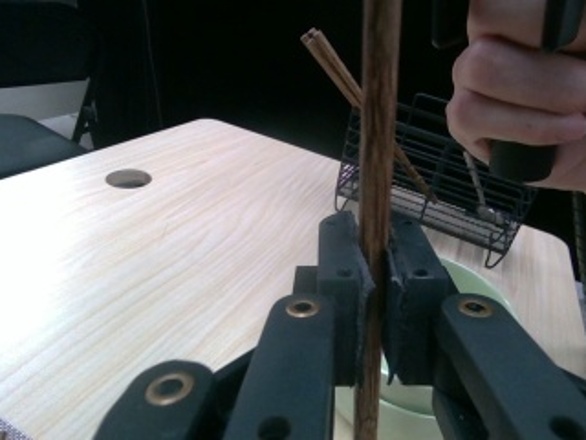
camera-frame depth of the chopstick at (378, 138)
0.078 m.
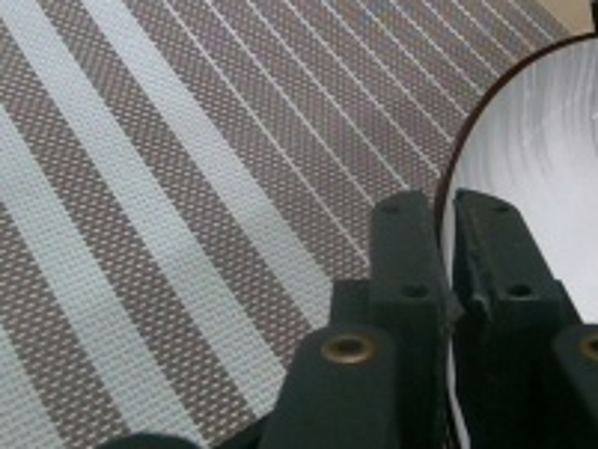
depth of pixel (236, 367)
0.149 m.
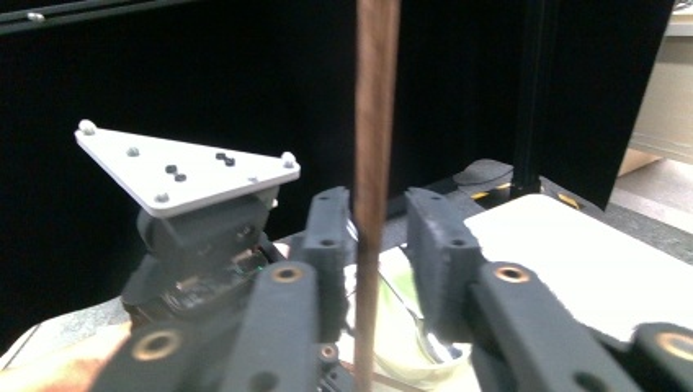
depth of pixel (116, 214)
1.161 m.
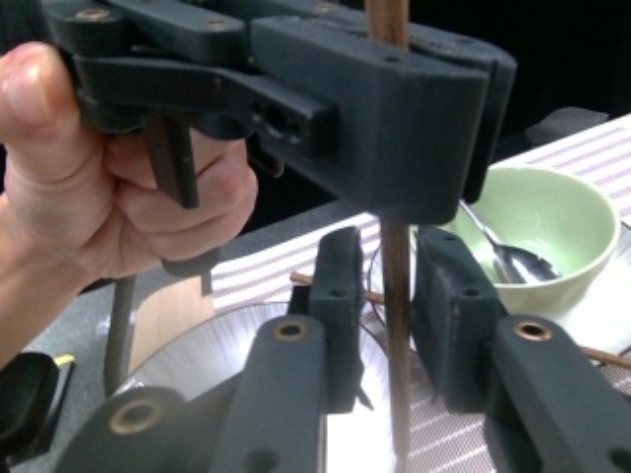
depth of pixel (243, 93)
0.084 m.
